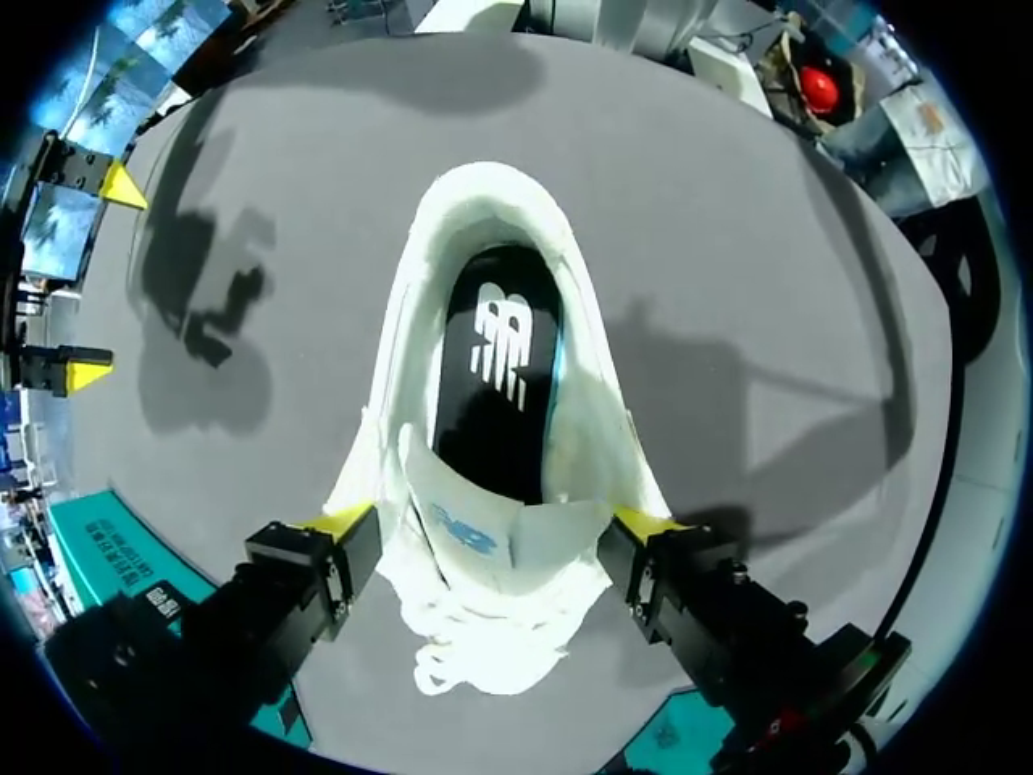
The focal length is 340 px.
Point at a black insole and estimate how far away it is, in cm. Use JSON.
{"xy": [501, 347], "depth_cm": 16.0}
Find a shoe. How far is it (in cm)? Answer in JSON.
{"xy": [496, 456], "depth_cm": 16.4}
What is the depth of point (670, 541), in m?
0.07
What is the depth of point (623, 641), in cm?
20.6
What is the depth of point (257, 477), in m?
0.21
